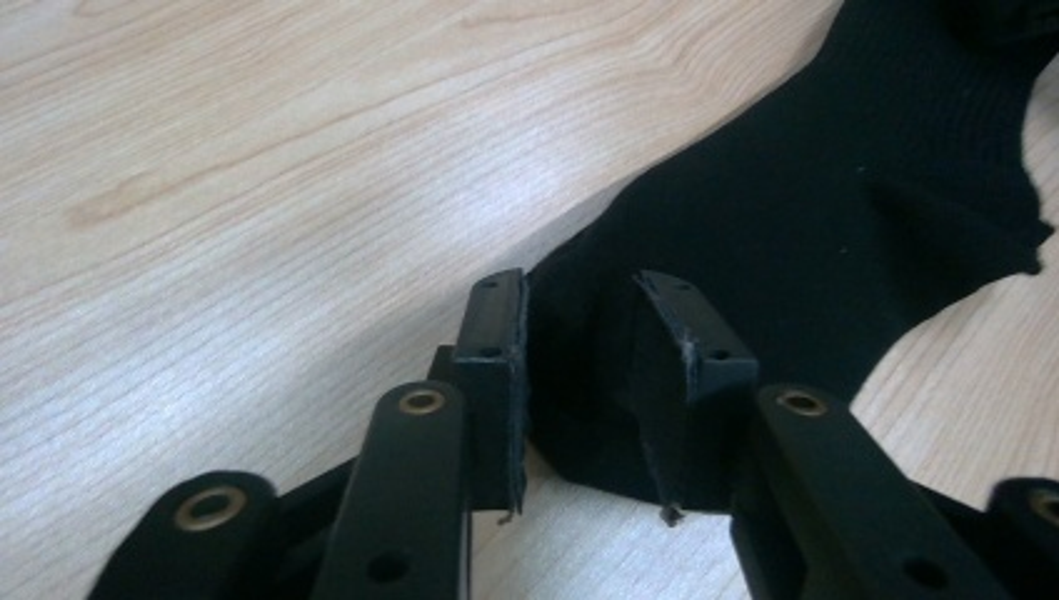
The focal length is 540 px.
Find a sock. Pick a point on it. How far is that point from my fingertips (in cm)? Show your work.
Where the fingertips would meet: at (575, 336), depth ≈ 11.4 cm
Sock: at (847, 208), depth ≈ 15.8 cm
Ahead = object depth - fingertip depth = 15.8 - 11.4 = 4.4 cm
Right of the fingertips ≈ 8.4 cm
Down from the fingertips ≈ -3.4 cm
Total distance = √(ahead² + right² + down²) = √(4.4² + 8.4² + (-3.4)²) = 10.1 cm
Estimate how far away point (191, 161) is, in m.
0.14
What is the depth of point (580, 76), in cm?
17.2
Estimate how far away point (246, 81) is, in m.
0.15
